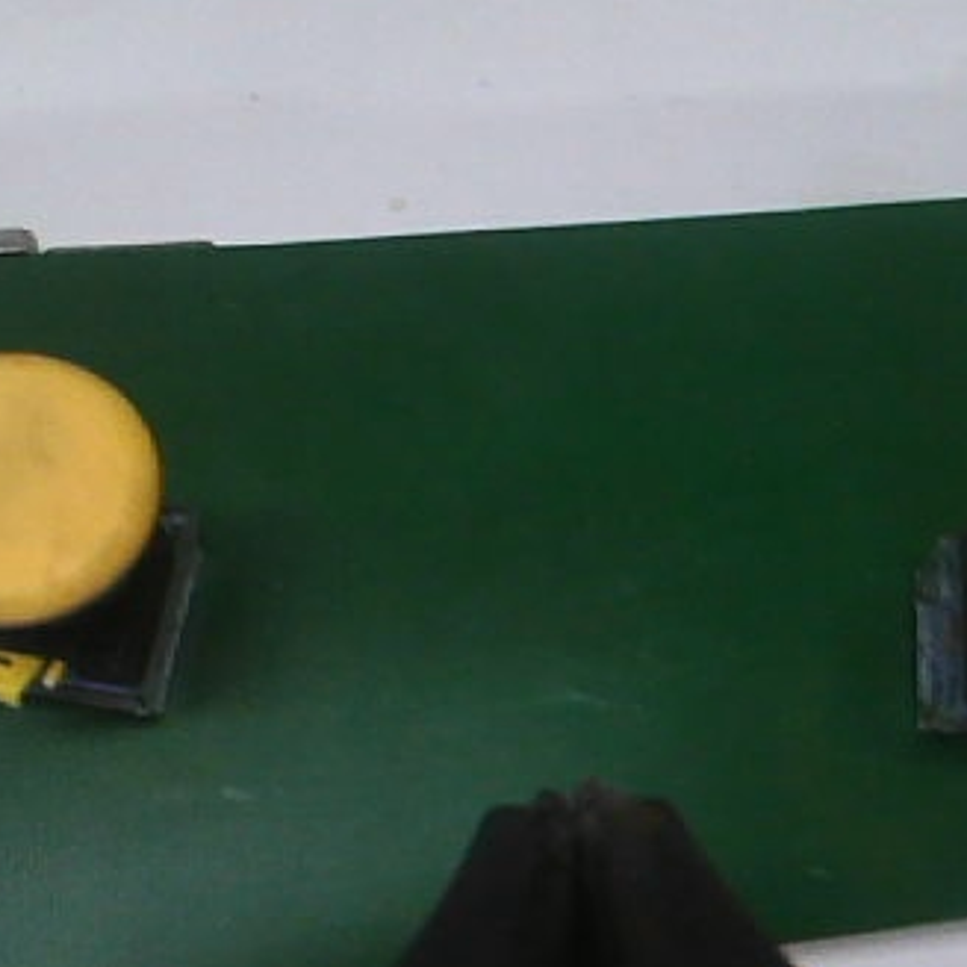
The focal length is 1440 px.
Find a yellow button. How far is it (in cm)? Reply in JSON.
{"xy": [7, 484], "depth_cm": 19.4}
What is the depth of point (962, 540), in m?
0.26
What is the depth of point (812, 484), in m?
0.29
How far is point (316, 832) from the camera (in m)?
0.26
